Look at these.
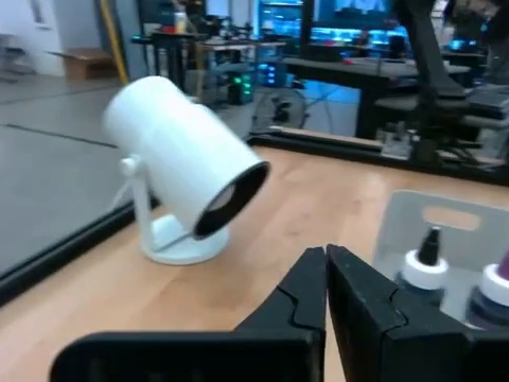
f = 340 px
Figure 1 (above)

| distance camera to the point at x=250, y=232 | 17.6 inches |
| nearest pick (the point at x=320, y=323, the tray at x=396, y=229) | the point at x=320, y=323 |
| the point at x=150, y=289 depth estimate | 13.9 inches |
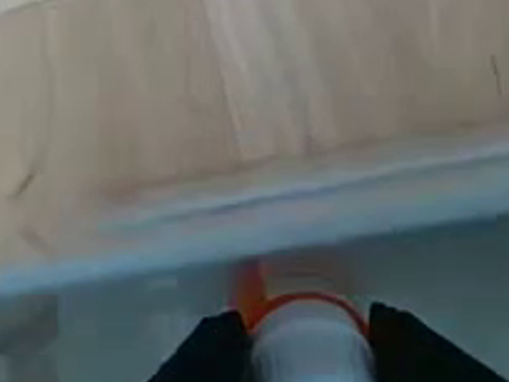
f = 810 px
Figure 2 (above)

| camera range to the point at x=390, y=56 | 4.7 inches |
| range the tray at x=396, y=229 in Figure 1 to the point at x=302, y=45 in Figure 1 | 40.6 inches |
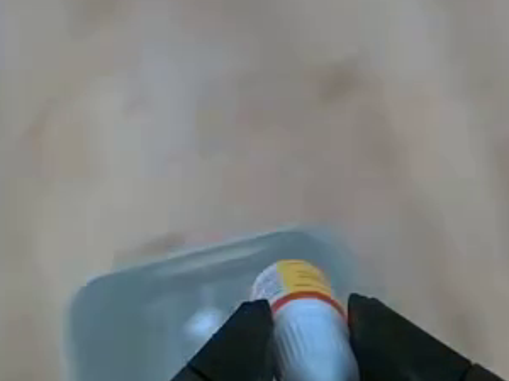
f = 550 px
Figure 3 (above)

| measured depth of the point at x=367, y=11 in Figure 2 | 4.7 inches |
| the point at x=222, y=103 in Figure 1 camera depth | 174.9 inches |
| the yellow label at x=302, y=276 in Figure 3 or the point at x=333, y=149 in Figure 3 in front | the yellow label at x=302, y=276 in Figure 3 |
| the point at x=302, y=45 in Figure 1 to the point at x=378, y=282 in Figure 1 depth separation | 45.9 inches |
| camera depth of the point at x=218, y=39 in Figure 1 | 163.2 inches |
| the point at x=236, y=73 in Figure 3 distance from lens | 14.0 inches |
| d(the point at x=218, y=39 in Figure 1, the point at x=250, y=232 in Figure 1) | 163.5 inches |
